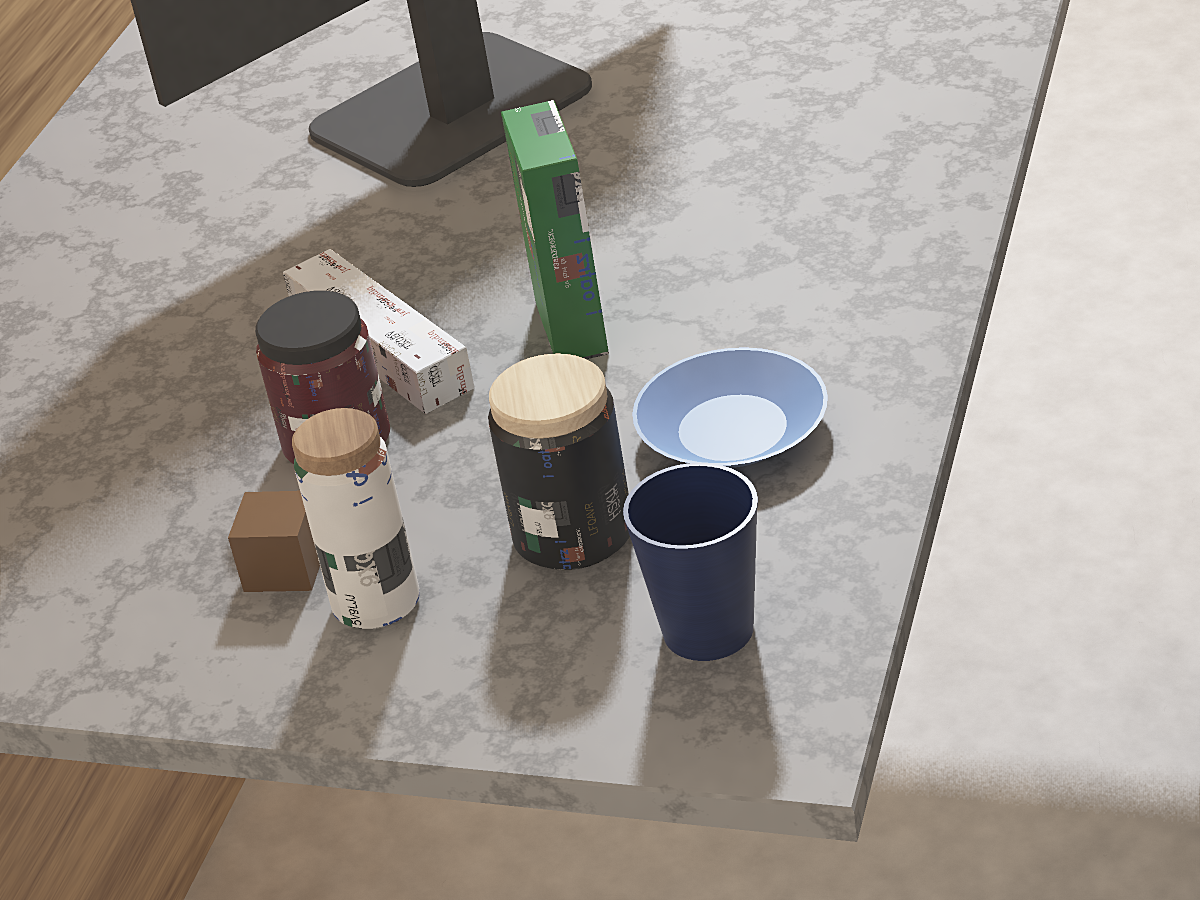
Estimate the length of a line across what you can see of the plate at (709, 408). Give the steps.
Actual size ~ 14.0 cm
Edge pixels: (633, 408), (825, 408)
Size in the image = 825 - 633 = 192 px
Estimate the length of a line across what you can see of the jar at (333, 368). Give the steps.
Actual size ~ 8.1 cm
Edge pixels: (265, 385), (374, 359)
Size in the image = sqrt((374 - 265)**2 + (385 - 359)**2) = 112 px
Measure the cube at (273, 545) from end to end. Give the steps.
Actual size ~ 6.9 cm
Edge pixels: (272, 491), (275, 590)
Size in the image = sqrt((275 - 272)**2 + (590 - 491)**2) = 99 px
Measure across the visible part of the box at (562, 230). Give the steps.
Actual size ~ 4.8 cm
Edge pixels: (524, 237), (587, 226)
Size in the image = sqrt((587 - 524)**2 + (237 - 226)**2) = 64 px
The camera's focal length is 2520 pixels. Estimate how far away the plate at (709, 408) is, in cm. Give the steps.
Distance from the camera = focal length * actual size / size in the image = 2520 * 14.0 / 192 = 183.8 cm
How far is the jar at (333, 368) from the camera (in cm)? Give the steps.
Distance from the camera = focal length * actual size / size in the image = 2520 * 8.1 / 112 = 182.2 cm
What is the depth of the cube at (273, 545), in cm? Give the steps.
Distance from the camera = focal length * actual size / size in the image = 2520 * 6.9 / 99 = 175.6 cm
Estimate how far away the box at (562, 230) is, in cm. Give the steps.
Distance from the camera = focal length * actual size / size in the image = 2520 * 4.8 / 64 = 189.0 cm
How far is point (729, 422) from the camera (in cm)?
183.2
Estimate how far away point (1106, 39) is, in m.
3.911
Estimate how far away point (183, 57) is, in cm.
203.4
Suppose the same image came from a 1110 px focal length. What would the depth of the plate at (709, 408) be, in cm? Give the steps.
Distance from the camera = focal length * actual size / size in the image = 1110 * 14.0 / 192 = 80.9 cm
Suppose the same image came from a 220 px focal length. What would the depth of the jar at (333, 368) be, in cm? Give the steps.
Distance from the camera = focal length * actual size / size in the image = 220 * 8.1 / 112 = 15.9 cm
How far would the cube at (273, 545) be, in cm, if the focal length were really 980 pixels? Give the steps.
Distance from the camera = focal length * actual size / size in the image = 980 * 6.9 / 99 = 68.3 cm
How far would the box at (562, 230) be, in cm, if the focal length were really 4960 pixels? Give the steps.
Distance from the camera = focal length * actual size / size in the image = 4960 * 4.8 / 64 = 372.0 cm
